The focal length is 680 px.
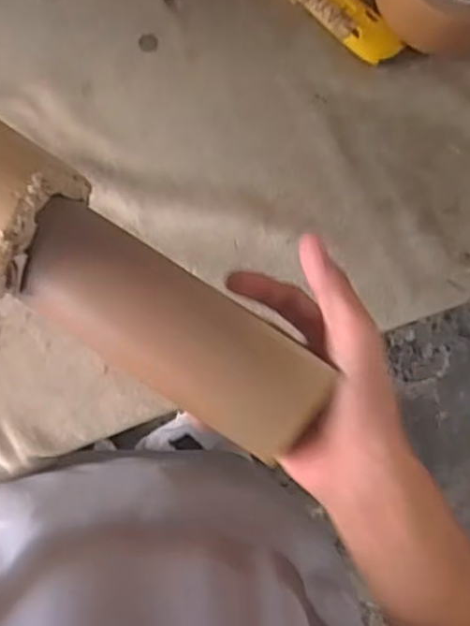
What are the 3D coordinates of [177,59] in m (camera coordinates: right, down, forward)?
(-0.047, -0.204, 0.575)

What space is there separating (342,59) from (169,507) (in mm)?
385

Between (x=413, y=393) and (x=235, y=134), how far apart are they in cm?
85.4

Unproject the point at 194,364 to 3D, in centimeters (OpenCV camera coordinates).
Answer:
(-2.0, 2.6, 33.7)

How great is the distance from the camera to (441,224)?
57.8 cm

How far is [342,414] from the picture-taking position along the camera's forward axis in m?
0.328

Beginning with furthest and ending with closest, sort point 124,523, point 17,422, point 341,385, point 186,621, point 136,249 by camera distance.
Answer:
point 17,422
point 124,523
point 136,249
point 341,385
point 186,621

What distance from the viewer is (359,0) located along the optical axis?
567mm

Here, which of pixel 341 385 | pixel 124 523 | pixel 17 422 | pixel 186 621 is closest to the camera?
pixel 186 621

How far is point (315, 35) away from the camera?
0.578 metres

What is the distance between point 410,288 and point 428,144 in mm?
119

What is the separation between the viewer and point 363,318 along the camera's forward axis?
1.101 ft

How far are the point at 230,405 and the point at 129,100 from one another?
0.333m

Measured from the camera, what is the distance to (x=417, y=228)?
0.577m

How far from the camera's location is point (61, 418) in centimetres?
55.8

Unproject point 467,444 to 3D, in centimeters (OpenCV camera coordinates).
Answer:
(43.3, 24.6, 126.0)

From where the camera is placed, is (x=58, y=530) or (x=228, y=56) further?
(x=228, y=56)

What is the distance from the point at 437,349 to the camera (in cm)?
129.5

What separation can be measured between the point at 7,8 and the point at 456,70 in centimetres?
36.6

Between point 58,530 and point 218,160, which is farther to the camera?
point 218,160

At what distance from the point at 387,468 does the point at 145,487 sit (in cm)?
20.9

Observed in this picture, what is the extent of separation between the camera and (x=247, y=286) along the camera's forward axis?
1.275ft
